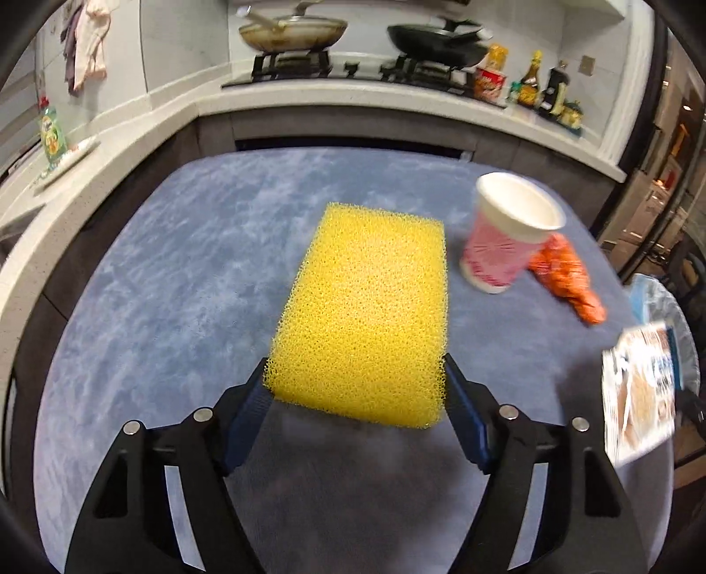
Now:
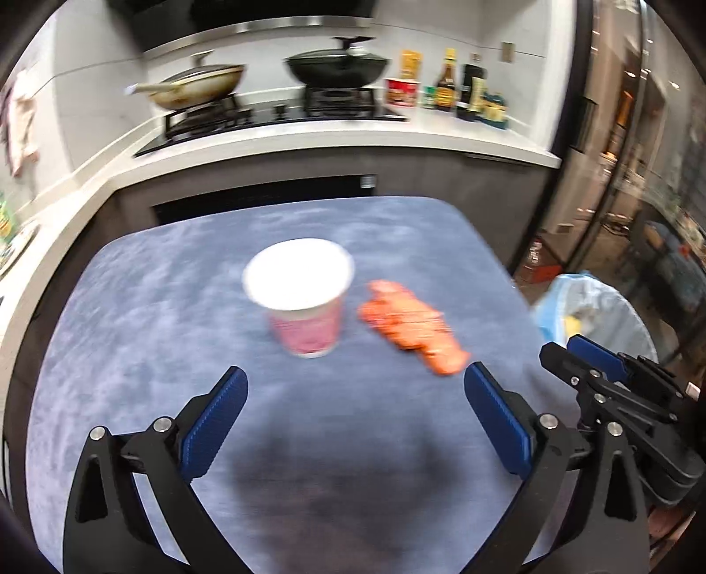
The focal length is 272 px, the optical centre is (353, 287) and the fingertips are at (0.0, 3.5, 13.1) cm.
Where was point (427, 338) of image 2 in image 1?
[585, 289]
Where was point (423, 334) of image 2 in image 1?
[584, 284]
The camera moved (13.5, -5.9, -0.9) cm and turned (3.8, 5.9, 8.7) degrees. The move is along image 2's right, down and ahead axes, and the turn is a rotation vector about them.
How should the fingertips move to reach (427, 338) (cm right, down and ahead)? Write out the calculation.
Match in image 1: (585, 289)
Lens distortion: too large to triangulate
Depth ≈ 21.9 cm
Right of the camera ≈ 6.2 cm
Down from the camera ≈ 4.3 cm
From the fingertips = (right, down, depth) − fingertips = (6.2, 4.3, 21.9) − (0.0, 3.5, 13.1) = (6.2, 0.8, 8.8) cm
If I closed now, would that point be between the fingertips? no
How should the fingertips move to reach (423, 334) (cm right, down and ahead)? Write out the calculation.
Match in image 1: (584, 284)
Lens distortion: too large to triangulate
Depth ≈ 21.7 cm
Right of the camera ≈ 5.8 cm
Down from the camera ≈ 3.9 cm
From the fingertips = (right, down, depth) − fingertips = (5.8, 3.9, 21.7) − (0.0, 3.5, 13.1) = (5.8, 0.4, 8.6) cm
If I closed now, would that point be between the fingertips? no
